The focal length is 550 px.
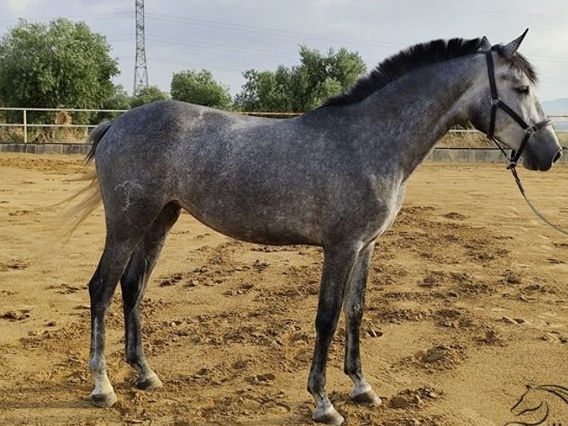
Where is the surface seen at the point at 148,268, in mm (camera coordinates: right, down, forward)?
(-1019, 420, 4153)

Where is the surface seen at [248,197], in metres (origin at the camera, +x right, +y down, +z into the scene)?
(-0.22, -0.10, 3.52)

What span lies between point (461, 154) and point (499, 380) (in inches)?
689

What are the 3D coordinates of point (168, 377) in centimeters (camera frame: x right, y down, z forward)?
(-85, 121, 405)

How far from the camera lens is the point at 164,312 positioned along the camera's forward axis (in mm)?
5378

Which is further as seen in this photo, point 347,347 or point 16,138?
point 16,138

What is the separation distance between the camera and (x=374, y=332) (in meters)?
4.86

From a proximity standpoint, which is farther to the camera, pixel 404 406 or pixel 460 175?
pixel 460 175

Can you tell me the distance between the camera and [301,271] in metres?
6.82

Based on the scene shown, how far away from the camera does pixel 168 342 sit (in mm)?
4664

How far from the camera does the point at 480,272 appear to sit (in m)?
6.73

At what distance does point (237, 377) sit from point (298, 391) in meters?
0.48

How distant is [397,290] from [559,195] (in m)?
8.52

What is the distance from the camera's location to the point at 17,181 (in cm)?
1376

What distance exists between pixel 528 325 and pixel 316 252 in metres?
3.30

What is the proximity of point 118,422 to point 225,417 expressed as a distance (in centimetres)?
66

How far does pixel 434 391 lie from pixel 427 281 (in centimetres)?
263

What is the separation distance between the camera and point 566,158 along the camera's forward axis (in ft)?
66.4

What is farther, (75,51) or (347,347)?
(75,51)

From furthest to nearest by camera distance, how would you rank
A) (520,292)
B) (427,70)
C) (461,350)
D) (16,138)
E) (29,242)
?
1. (16,138)
2. (29,242)
3. (520,292)
4. (461,350)
5. (427,70)

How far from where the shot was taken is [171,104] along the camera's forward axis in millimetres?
3912

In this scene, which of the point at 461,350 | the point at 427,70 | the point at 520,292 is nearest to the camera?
the point at 427,70

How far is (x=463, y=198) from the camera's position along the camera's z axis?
12.1 meters
